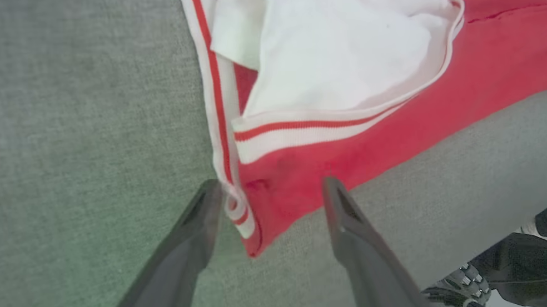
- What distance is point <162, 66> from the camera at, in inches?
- Approximately 4.5 in.
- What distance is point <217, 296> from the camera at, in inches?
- Approximately 5.0 in.
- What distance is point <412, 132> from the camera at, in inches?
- Approximately 6.3 in.
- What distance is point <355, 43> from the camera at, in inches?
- Approximately 4.5 in.
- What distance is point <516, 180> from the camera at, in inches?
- Approximately 8.8 in.
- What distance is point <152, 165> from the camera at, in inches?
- Approximately 4.5 in.
